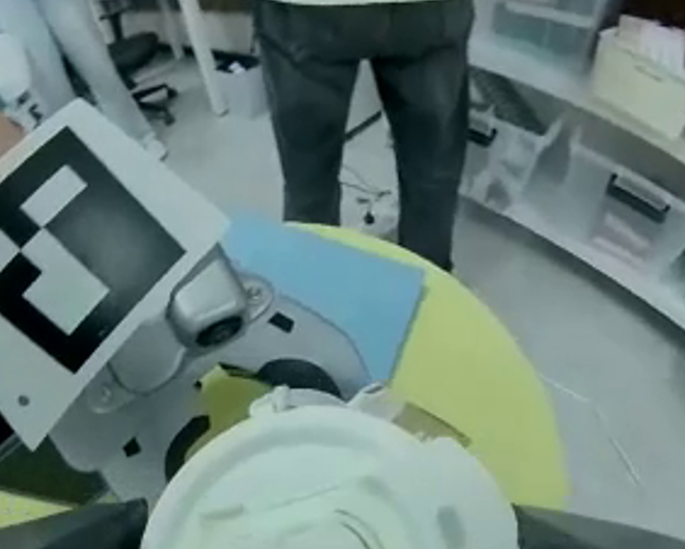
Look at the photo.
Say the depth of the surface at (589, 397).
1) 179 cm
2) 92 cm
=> 2
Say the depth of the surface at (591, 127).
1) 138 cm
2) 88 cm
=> 2
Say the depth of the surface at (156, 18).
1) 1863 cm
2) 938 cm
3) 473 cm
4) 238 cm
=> 4
